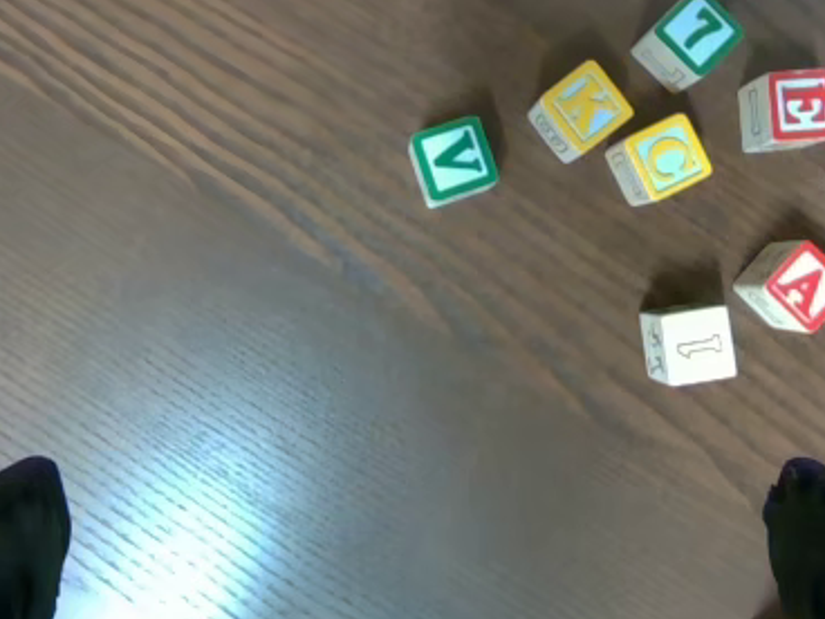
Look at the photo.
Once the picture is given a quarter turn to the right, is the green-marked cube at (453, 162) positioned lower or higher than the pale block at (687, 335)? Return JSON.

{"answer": "higher"}

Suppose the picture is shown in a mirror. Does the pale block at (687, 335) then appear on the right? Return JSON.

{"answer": "no"}

